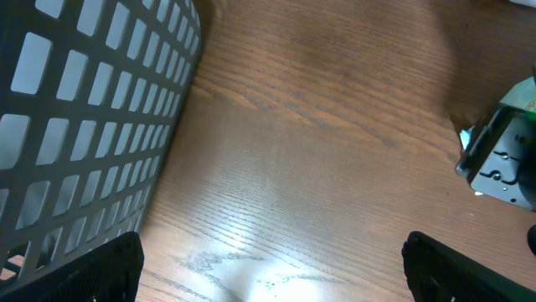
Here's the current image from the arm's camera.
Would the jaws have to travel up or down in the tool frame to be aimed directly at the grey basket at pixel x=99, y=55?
up

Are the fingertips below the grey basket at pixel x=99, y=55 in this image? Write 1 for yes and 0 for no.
1

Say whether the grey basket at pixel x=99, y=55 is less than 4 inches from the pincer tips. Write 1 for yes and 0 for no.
0

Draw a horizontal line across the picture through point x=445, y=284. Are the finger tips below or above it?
above

